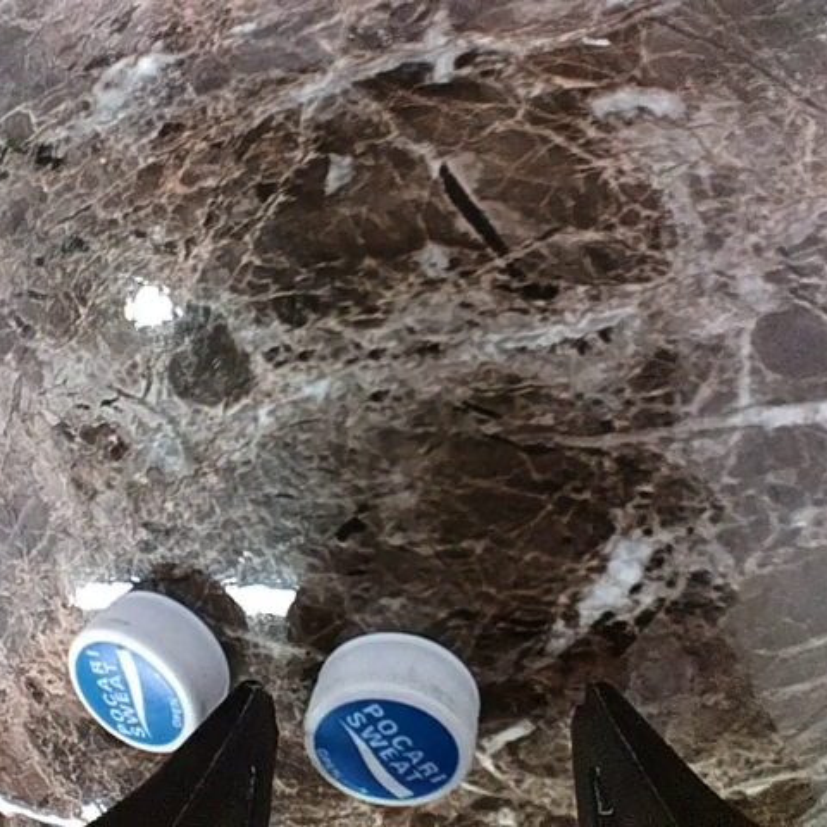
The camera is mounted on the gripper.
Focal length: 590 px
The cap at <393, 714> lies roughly 0.4 inches from the fingertips.
